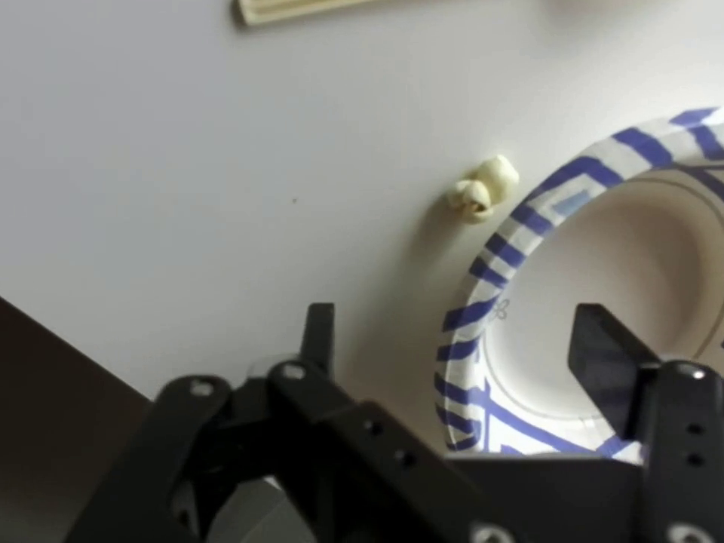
Please report the distance between the lens and the point at (108, 246). (in inches) Return JSON.
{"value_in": 6.6}
Estimate how far from the lens the point at (575, 459) is. (in inches) Return JSON.
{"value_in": 3.8}
Given the point at (552, 496) and the point at (489, 63), return the one closer to the camera. Return JSON.
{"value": "point at (552, 496)"}
Less than 50 inches between the lens and the point at (29, 345)? Return JSON.
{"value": true}
How much distance separates the camera from the point at (534, 87) in inches? Return JSON.
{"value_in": 6.8}
